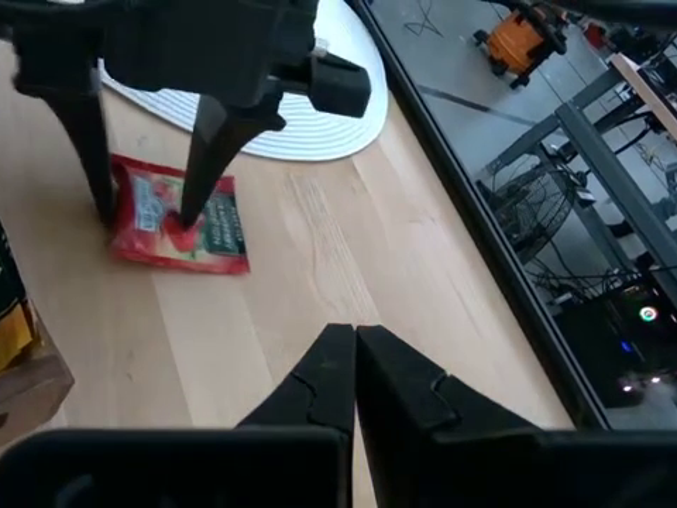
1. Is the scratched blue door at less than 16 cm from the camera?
I don't see the scratched blue door anywhere in the frame.
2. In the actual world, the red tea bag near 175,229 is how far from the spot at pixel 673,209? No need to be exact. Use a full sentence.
Between the red tea bag near 175,229 and the spot at pixel 673,209, the distance is 296 cm.
